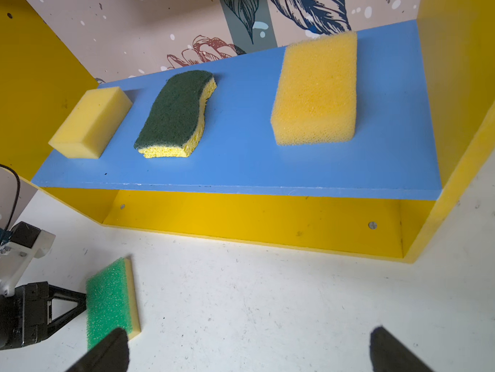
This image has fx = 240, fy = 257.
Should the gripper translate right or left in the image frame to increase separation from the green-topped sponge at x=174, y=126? Right.
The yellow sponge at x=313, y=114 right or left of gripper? Right.
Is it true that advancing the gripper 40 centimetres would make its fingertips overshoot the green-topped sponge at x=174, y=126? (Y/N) Y.
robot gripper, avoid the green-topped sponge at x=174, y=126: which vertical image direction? Down.
